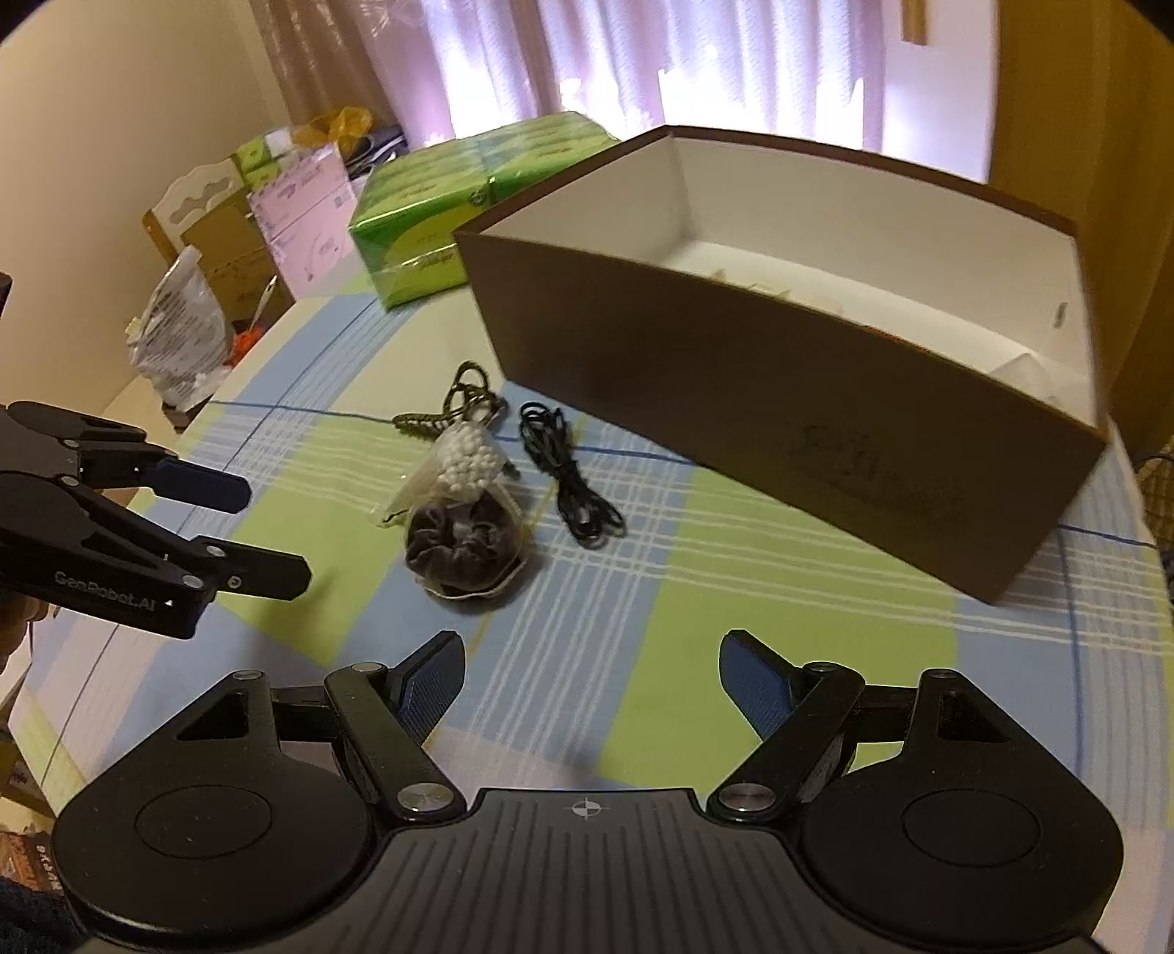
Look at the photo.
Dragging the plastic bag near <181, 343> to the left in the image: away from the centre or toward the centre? away from the centre
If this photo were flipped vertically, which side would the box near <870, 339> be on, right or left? right
